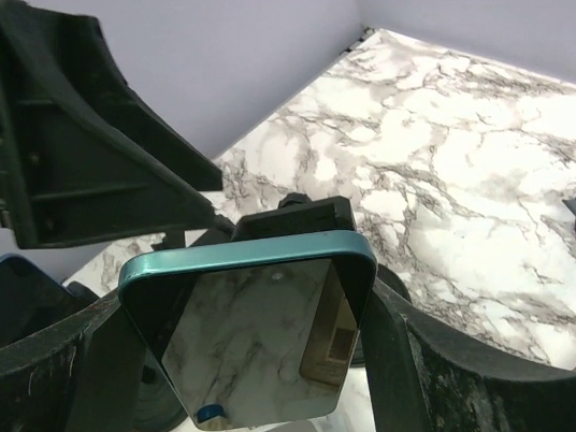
1. I'm checking: the point at (196, 157) further than 10 centimeters from the camera? (Y/N)
Y.
2. How far off is the point at (45, 65) from whoever took this picture? [cm] A rough figure will do. Digits only.
16
3. Of the point at (521, 163) and the point at (191, 71), which is a longer way from the camera?
point at (191, 71)
4. How far are the point at (255, 234) and the point at (134, 233) from each other? [cm] A rough figure will do. Digits only.
8
5. Does the camera see the point at (255, 234) at a greater distance than the point at (332, 332)? (Y/N)
Y.
6. what is distance of the point at (134, 233) to the camera
[cm] A rough figure will do. Digits only.
20
7. How long would a straight line from the point at (191, 71) to the point at (196, 157) be? [cm] A rough figure will do. Digits only.
40
8. distance the point at (45, 65) and the point at (521, 163)
[cm] A rough figure will do. Digits only.
46
